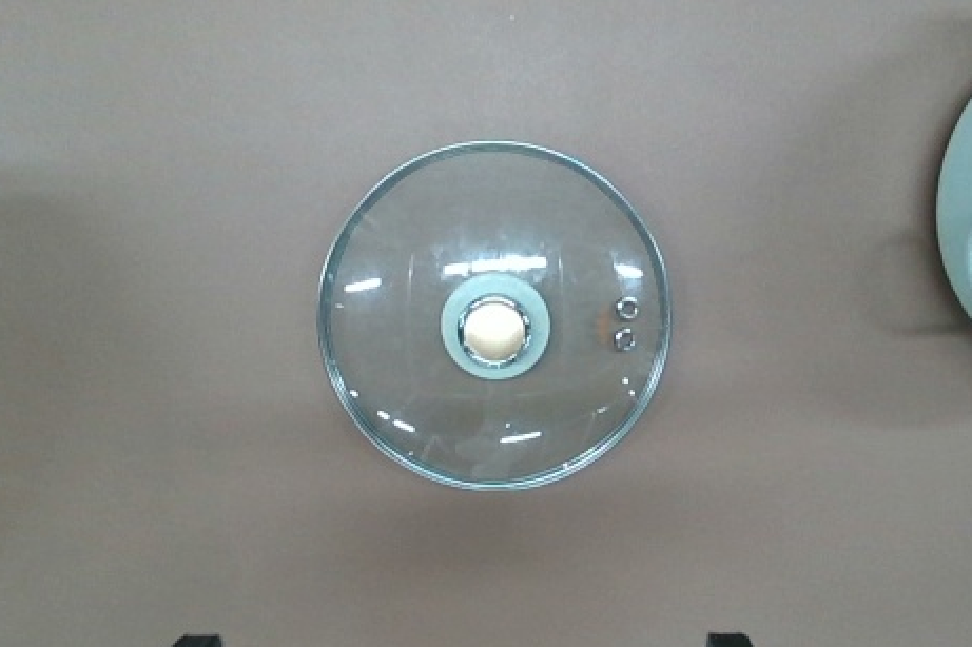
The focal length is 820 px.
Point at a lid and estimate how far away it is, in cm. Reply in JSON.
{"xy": [496, 308], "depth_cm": 52.0}
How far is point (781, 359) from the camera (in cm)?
56.8
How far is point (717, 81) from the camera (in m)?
0.538
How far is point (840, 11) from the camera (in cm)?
53.2
